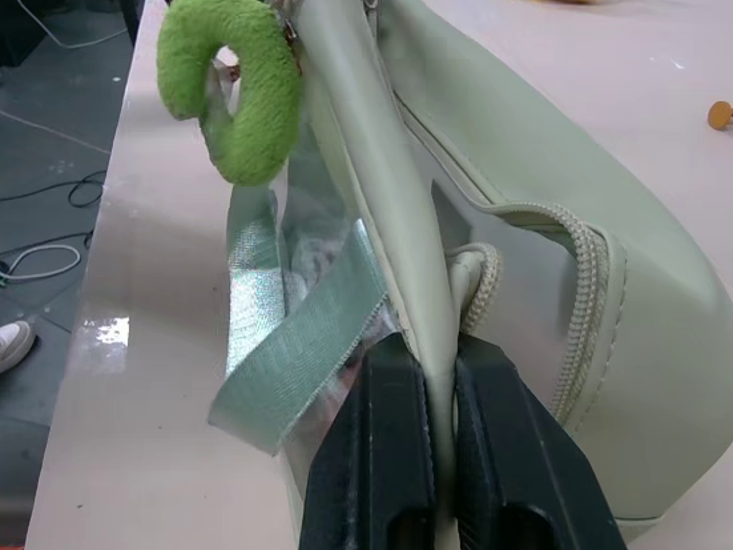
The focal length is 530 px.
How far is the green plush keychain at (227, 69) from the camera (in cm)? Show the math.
Physical size ≈ 5.0 cm
Edge pixels: (173, 2), (292, 148)
Size in pixels = √((292 - 173)² + (148 - 2)²) = 188 px
Distance = focal length · physical size / size in pixels = 530 · 5.0 / 188 = 14.1 cm
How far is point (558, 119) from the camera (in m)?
0.133
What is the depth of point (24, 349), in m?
1.160
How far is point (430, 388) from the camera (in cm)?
8.0
